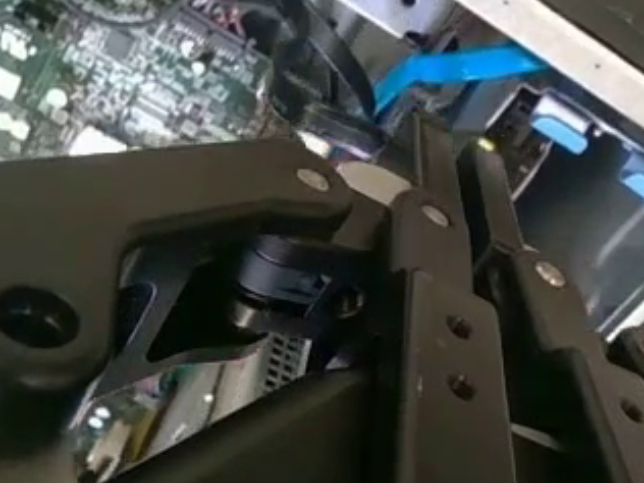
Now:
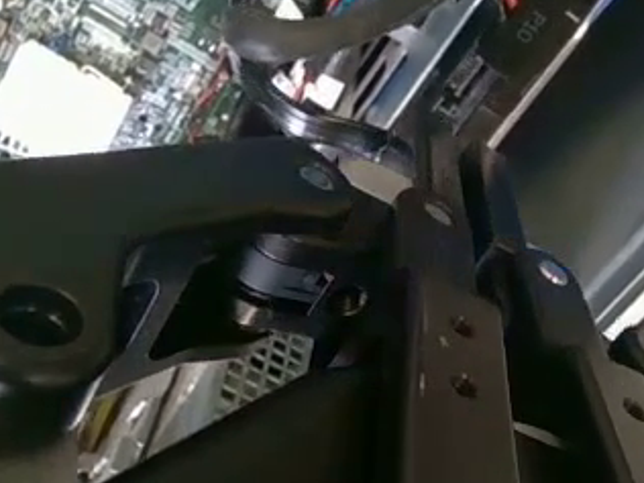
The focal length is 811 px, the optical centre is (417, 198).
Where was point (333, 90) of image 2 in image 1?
hidden
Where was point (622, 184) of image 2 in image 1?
[571, 268]
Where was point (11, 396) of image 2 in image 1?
on the gripper
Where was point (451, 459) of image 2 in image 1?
on the gripper
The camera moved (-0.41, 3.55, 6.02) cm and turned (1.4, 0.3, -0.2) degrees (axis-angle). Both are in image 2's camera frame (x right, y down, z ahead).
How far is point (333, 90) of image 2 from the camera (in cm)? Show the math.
In image 1: hidden, so can't triangulate
Depth by eye ~ 25.8 cm
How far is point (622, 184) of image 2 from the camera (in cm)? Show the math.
In image 1: (571, 268)
Lens distortion: small
Without the rotation = (571, 268) rotated by (-1.4, -0.3, 0.2) degrees = (567, 288)
Disparity in y = 288 - 184 = 104 px
Pixels from centre = 288 - 198 = 90 px
Depth = (focal length * move down - pixels from centre * move ahead) / disparity = (811 * 3.55 - 90 * 6.02) / 104 = (2879.05 - 541.8) / 104 = 2337.25 / 104 = 22.5 cm
